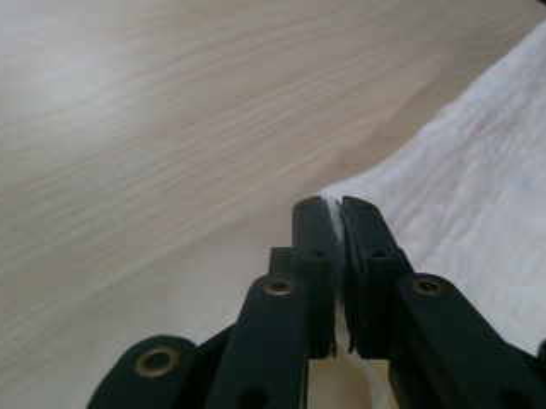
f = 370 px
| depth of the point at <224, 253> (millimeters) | 160 |
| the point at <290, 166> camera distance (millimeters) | 197 |
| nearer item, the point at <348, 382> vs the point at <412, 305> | point at <412, 305> |
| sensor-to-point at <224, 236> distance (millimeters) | 165 |
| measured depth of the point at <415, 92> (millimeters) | 262 |
